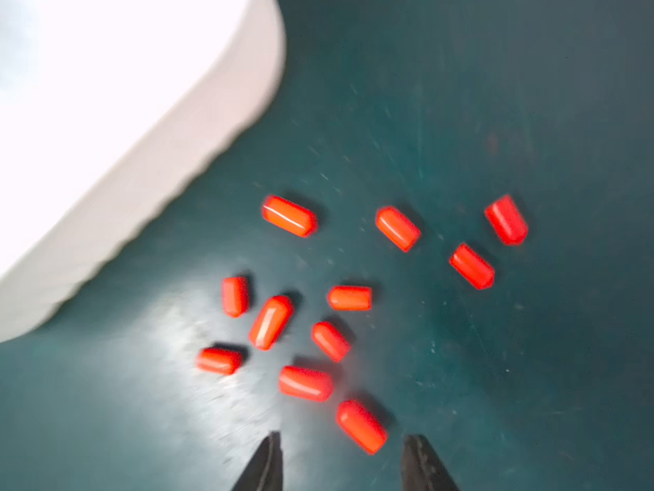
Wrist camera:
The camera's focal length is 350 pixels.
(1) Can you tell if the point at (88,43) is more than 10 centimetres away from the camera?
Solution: yes
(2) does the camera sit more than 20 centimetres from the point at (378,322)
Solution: no
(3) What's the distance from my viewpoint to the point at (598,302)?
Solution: around 15.4 centimetres
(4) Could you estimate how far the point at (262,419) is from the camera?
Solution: around 17.3 centimetres
